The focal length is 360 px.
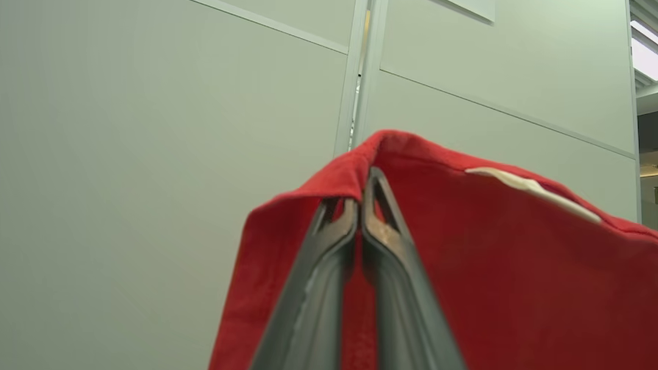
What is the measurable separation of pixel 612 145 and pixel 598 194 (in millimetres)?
190

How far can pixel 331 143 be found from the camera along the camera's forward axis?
685mm

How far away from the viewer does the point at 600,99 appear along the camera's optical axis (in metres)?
1.062

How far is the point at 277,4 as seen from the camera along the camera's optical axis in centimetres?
67.0

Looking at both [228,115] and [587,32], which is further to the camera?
[587,32]

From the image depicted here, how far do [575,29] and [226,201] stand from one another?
117.2cm

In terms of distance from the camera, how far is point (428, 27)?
32.51 inches

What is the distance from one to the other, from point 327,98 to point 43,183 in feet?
1.521

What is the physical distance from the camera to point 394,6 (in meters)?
0.790

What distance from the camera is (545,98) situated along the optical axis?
3.165 feet

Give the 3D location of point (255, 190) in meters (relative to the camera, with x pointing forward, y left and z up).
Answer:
(0.615, 0.122, -0.008)

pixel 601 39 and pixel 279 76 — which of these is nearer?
pixel 279 76

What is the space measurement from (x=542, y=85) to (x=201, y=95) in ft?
2.979

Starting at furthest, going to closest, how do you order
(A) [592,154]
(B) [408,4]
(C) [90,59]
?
1. (A) [592,154]
2. (B) [408,4]
3. (C) [90,59]

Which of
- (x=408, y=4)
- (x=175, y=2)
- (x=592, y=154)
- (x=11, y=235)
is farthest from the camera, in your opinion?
(x=592, y=154)

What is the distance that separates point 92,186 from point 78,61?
18.7 cm

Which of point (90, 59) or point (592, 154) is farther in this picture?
point (592, 154)

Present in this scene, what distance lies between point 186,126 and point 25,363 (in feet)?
1.231

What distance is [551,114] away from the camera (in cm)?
96.8

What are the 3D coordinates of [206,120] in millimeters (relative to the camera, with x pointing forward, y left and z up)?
(592, 199, 107)

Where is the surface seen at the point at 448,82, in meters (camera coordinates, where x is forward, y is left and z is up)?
(0.835, -0.290, 0.247)

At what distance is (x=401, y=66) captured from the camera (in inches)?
30.92

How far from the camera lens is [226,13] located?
62.3cm
